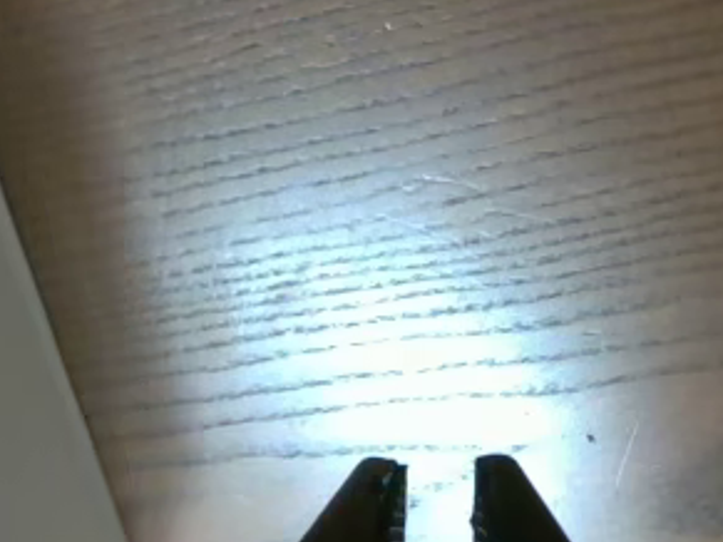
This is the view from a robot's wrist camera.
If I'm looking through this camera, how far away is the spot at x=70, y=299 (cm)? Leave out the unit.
20.8
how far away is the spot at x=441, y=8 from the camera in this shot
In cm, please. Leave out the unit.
16.9
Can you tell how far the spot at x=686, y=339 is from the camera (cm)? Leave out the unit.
19.8
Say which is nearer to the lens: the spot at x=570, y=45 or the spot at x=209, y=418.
spot at x=570, y=45
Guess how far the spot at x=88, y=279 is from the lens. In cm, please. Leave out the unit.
20.5
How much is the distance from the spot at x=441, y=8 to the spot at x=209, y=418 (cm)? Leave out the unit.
12.1
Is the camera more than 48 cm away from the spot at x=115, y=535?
no
